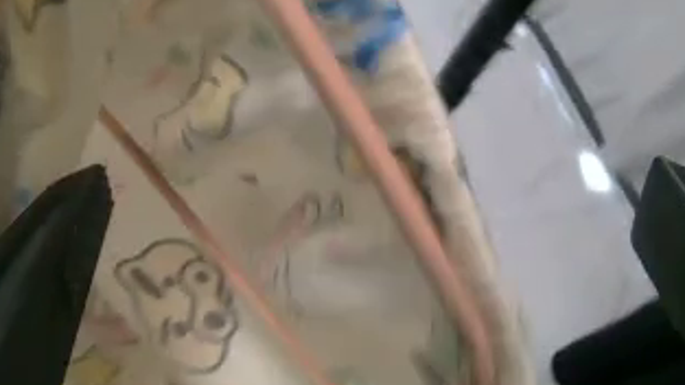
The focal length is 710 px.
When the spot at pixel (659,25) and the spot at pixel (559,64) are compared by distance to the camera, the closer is the spot at pixel (659,25).
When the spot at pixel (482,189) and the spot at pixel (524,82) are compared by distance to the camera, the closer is the spot at pixel (482,189).
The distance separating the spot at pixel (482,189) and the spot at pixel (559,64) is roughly 0.47 metres.
